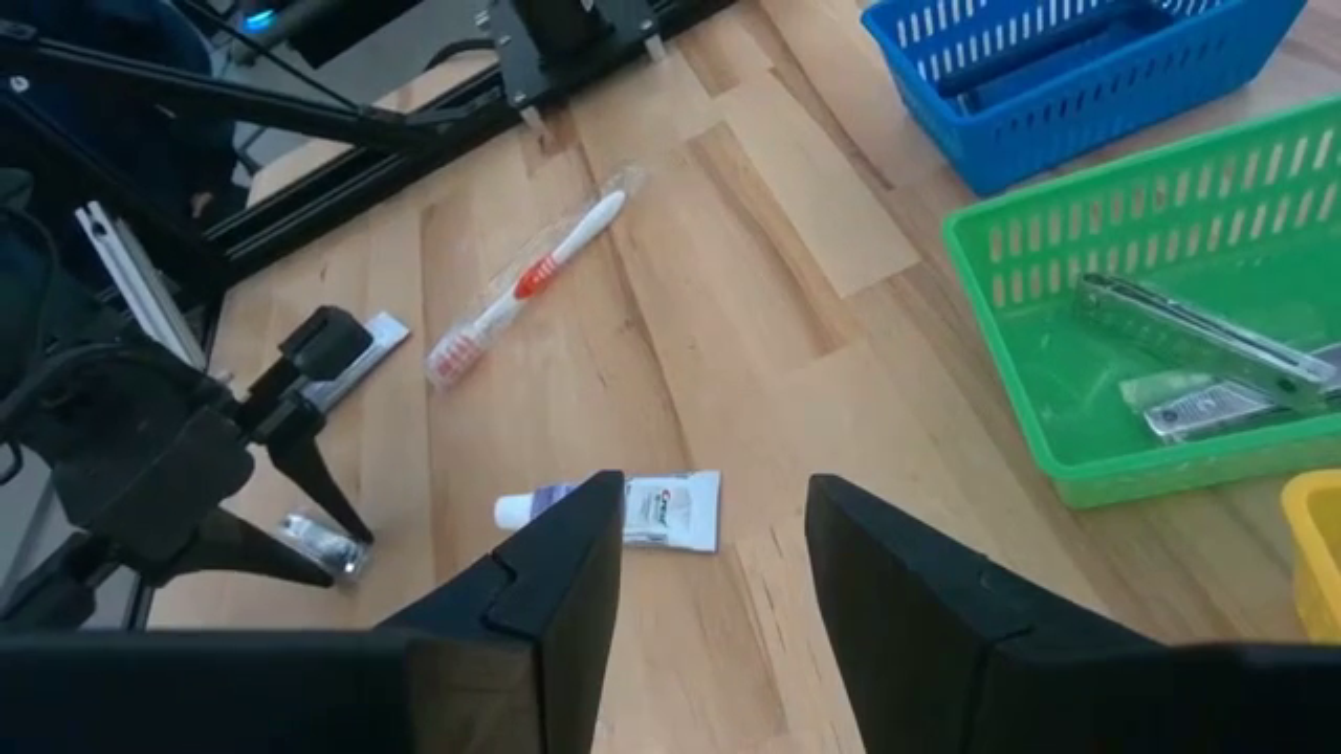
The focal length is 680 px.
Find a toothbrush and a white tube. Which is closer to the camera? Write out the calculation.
Toothbrush: at (457, 348), depth ~ 39.6 cm
White tube: at (673, 501), depth ~ 28.9 cm
Depths: 28.9 < 39.6
Closer to the camera: white tube
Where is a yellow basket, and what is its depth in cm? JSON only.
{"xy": [1310, 495], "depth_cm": 16.5}
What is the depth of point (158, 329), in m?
0.503
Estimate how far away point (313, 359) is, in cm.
30.3
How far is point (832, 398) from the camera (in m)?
0.296
